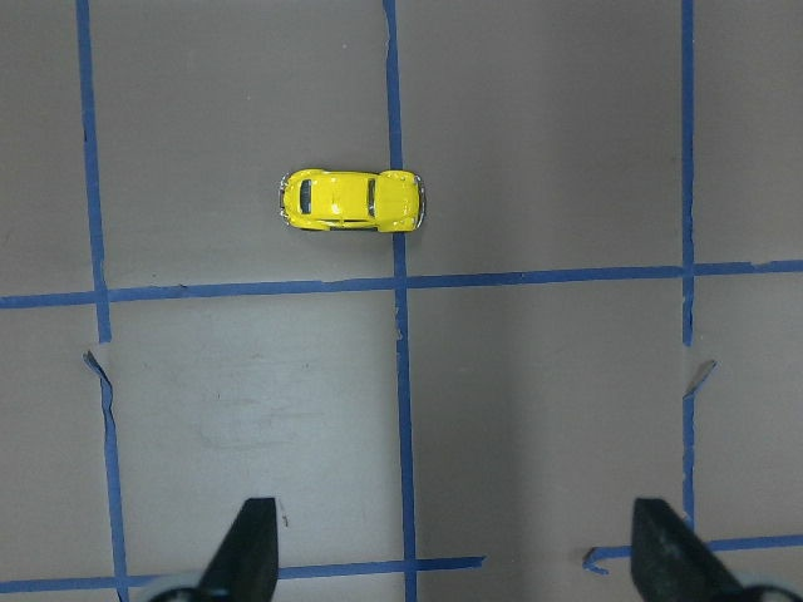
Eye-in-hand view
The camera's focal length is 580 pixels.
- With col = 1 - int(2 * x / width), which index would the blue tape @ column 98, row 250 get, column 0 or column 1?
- column 1
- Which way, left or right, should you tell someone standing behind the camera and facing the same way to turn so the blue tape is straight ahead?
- left
